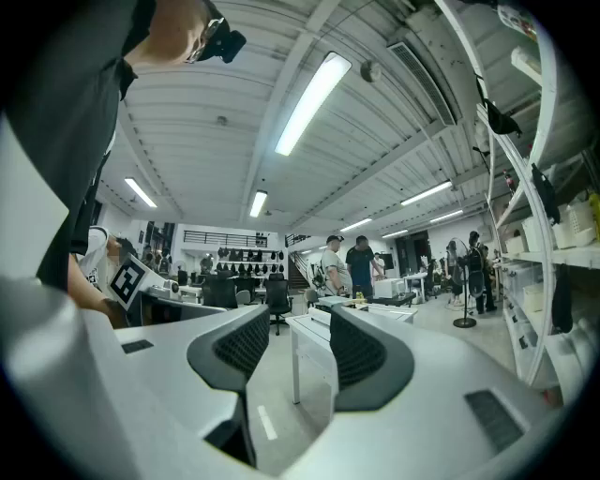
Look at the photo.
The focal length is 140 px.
Which one is deeper in the image, the spot at pixel 413,137 or the spot at pixel 374,161?
the spot at pixel 374,161
Can you tell how far the spot at pixel 336,276 is from the camera? No need to be exact.
about 6 feet
What is the distance between the camera and the spot at pixel 315,178? No need to be exact.
about 9 feet
From the camera, how far is the spot at pixel 274,209? No need to be exact.
about 13 feet
